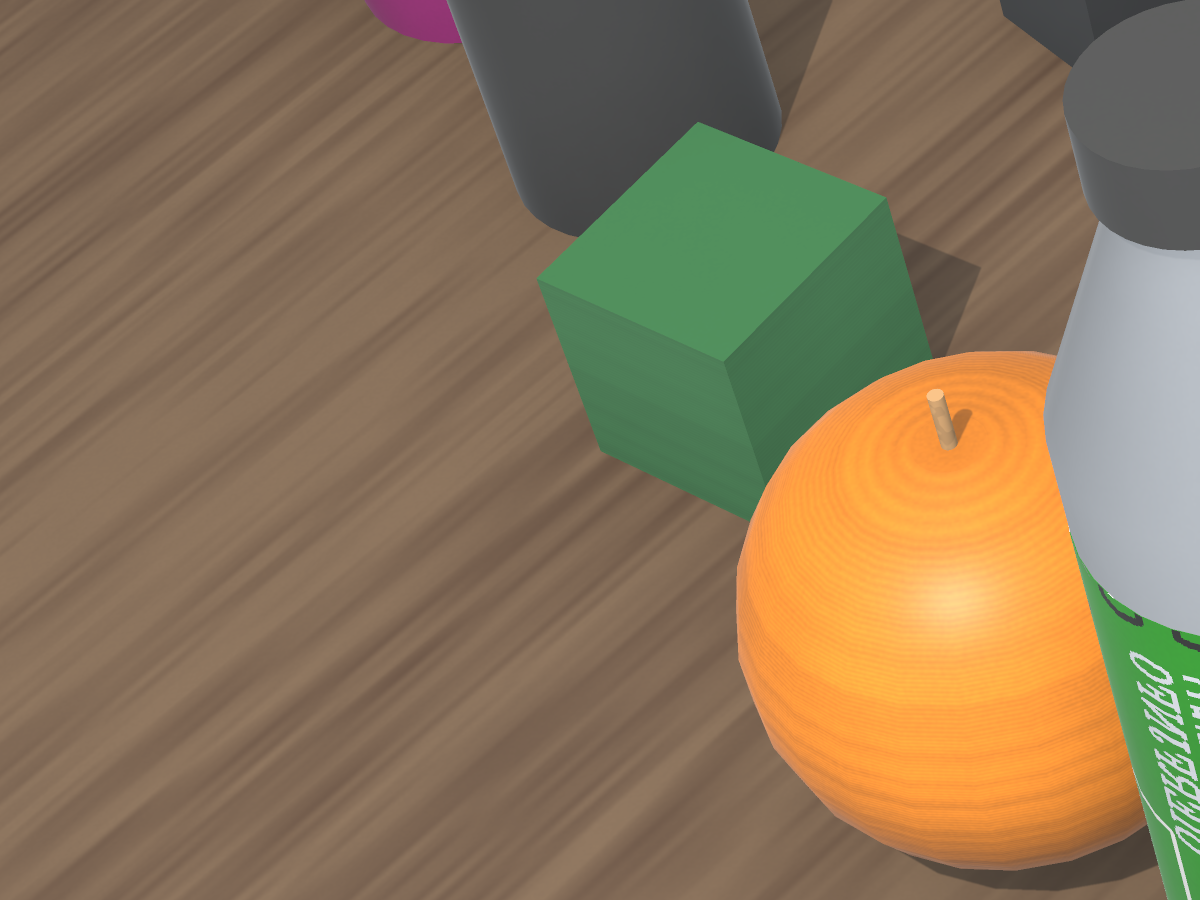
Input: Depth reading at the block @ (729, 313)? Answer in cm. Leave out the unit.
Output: 69.0
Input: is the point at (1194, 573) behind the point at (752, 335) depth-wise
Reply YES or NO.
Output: NO
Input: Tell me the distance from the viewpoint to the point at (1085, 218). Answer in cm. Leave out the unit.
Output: 74.6
